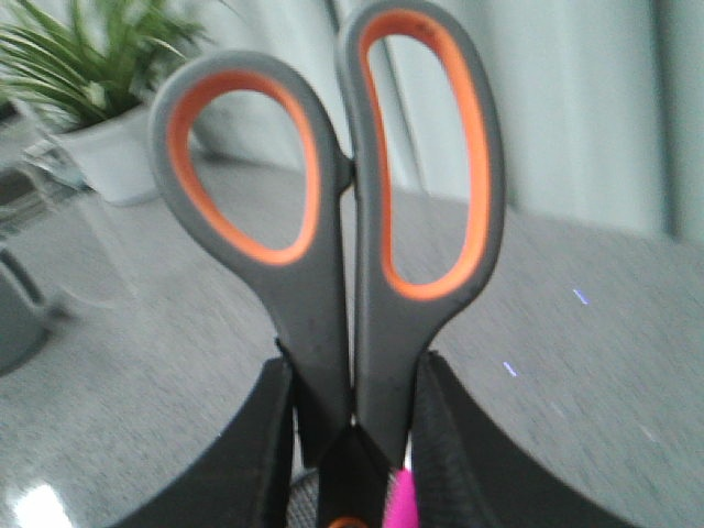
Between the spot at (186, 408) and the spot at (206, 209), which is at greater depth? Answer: spot at (186, 408)
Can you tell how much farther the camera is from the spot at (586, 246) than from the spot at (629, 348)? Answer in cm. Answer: 11.0
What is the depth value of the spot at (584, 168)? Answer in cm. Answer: 48.1
